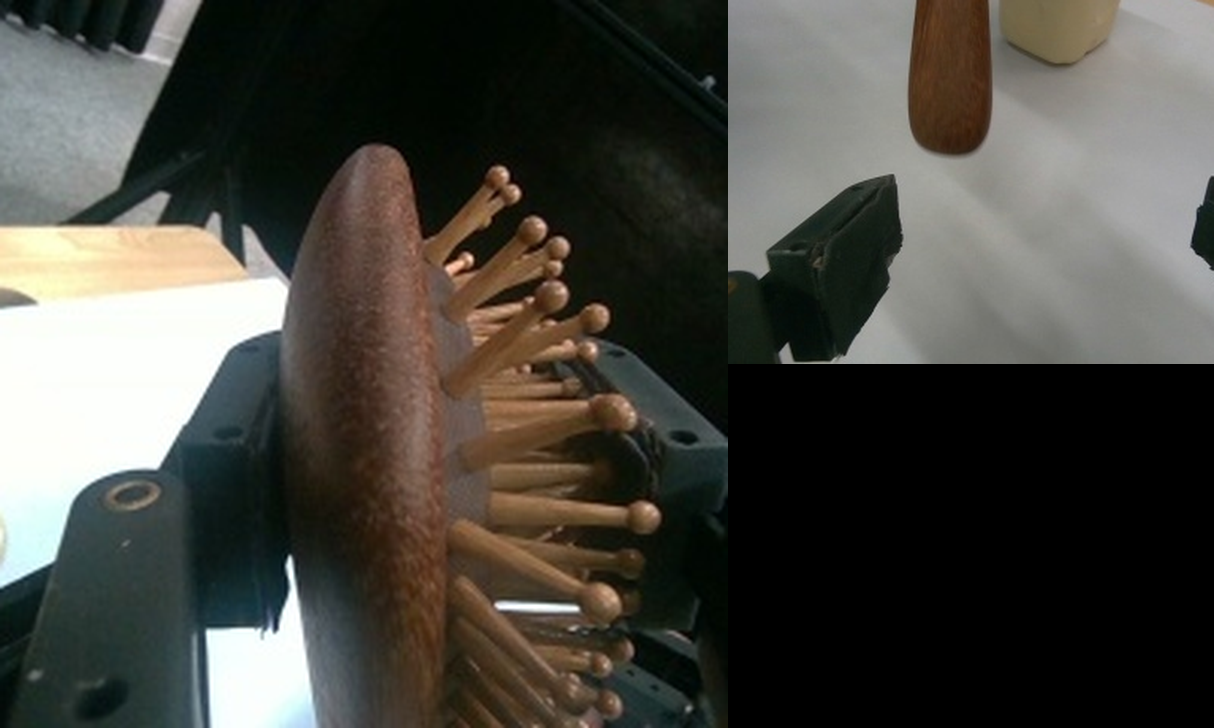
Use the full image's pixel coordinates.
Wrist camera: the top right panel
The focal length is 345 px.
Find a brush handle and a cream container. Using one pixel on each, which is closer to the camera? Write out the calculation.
Brush handle: pixel (950, 71), depth ≈ 11.2 cm
Cream container: pixel (1061, 21), depth ≈ 24.9 cm
Compare the depths: 11.2 < 24.9
Answer: brush handle
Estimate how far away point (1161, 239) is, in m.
0.194
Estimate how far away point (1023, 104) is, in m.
0.259
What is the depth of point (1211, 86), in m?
0.276
